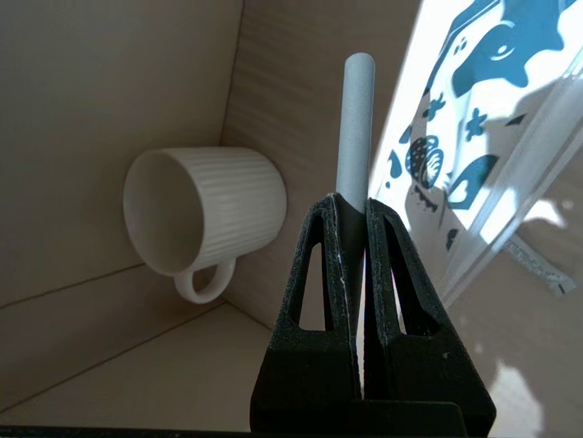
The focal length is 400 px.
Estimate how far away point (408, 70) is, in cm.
26.3
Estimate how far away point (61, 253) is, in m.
0.272
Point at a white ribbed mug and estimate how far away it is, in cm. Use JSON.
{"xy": [204, 198], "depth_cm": 25.3}
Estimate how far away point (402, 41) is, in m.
0.261
